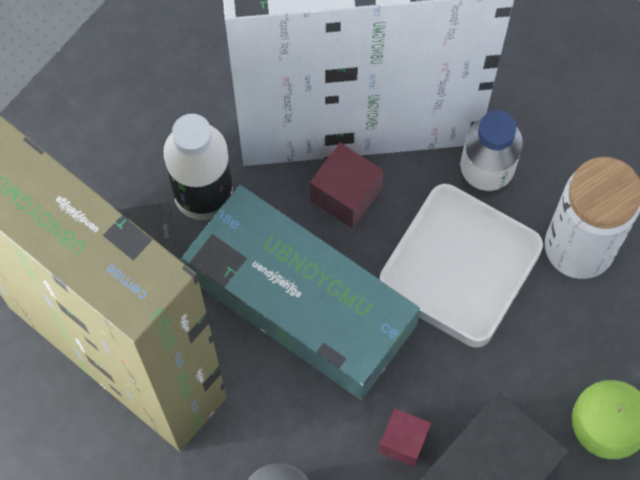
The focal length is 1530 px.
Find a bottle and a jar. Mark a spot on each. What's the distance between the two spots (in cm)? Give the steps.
Bottle: at (198, 167), depth ≈ 121.1 cm
Jar: at (593, 217), depth ≈ 116.3 cm
Offset across the image ≈ 30.7 cm
Depth offset = 121.1 - 116.3 = 4.8 cm
Straight-line distance = √(offset across the image² + depth offset²) = √(30.7² + 4.8²) = 31.1 cm
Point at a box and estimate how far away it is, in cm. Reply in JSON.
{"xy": [105, 292], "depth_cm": 94.6}
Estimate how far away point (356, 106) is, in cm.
122.8
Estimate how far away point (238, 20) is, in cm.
107.2
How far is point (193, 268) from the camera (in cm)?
124.3
